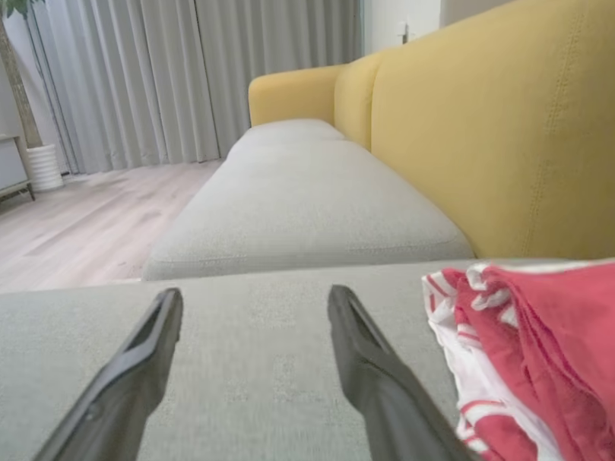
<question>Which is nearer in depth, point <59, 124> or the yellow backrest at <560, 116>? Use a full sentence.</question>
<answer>Of point <59, 124> and the yellow backrest at <560, 116>, the one in front from the camera's view is the yellow backrest at <560, 116>.</answer>
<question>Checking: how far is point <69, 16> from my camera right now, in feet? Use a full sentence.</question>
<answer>Seen from the camera, point <69, 16> lies at a depth of 10 ft.</answer>
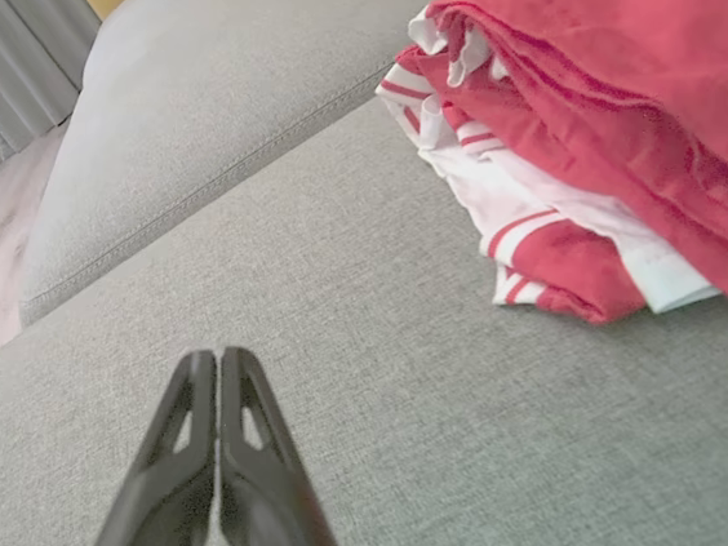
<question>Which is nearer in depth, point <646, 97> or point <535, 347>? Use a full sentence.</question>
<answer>Of point <646, 97> and point <535, 347>, the one in front from the camera's view is point <646, 97>.</answer>
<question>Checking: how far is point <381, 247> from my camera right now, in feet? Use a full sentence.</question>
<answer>Seen from the camera, point <381, 247> lies at a depth of 1 ft.</answer>
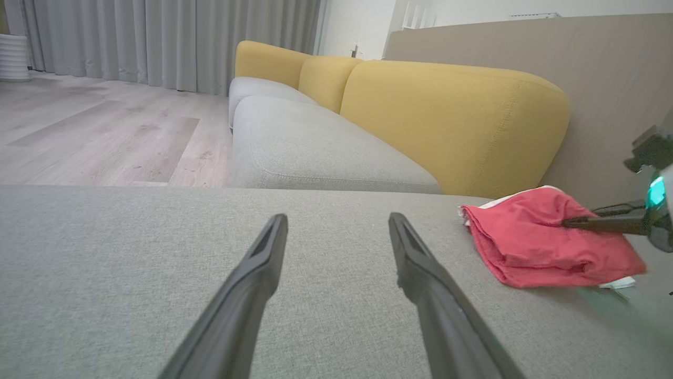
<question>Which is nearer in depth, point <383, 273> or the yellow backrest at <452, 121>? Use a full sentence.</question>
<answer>Of point <383, 273> and the yellow backrest at <452, 121>, the one in front from the camera's view is point <383, 273>.</answer>
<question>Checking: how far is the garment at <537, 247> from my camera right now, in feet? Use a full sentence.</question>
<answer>Seen from the camera, the garment at <537, 247> lies at a depth of 1 ft.</answer>
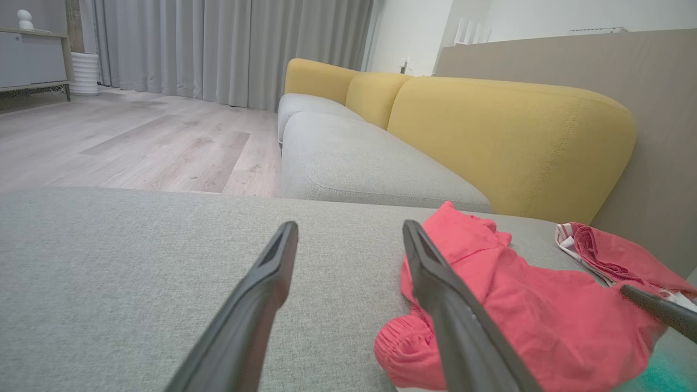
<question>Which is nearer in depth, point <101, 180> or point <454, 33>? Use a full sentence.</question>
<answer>Of point <101, 180> and point <454, 33>, the one in front from the camera's view is point <101, 180>.</answer>
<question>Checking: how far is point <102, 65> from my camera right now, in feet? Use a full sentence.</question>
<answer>Seen from the camera, point <102, 65> lies at a depth of 9 ft.</answer>
